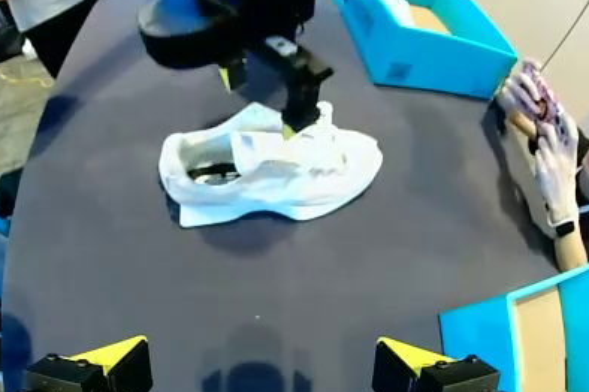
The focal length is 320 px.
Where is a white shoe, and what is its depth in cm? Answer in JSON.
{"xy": [304, 175], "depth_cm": 35.2}
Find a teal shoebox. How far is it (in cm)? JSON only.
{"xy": [467, 62], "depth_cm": 43.2}
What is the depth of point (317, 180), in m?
0.369
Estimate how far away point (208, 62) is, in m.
0.167
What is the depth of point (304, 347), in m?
0.358
